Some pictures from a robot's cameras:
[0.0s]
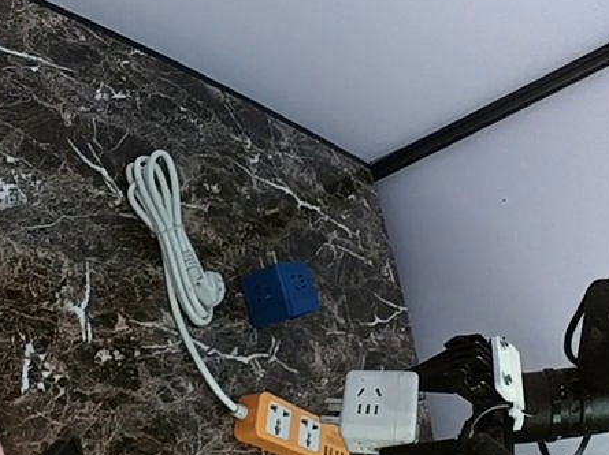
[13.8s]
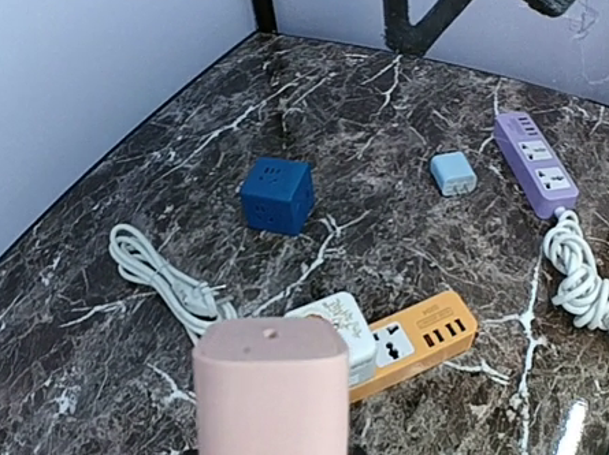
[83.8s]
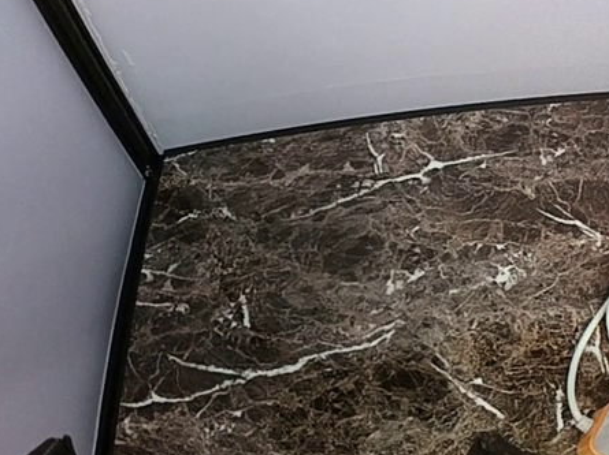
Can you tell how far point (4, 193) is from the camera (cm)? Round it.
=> around 37 cm
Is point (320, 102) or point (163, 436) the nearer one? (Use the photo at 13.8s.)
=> point (163, 436)
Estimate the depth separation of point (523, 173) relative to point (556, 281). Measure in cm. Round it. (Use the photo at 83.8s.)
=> around 8 cm
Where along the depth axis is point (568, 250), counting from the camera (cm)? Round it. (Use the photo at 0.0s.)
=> around 76 cm
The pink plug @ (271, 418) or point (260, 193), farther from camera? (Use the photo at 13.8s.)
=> point (260, 193)
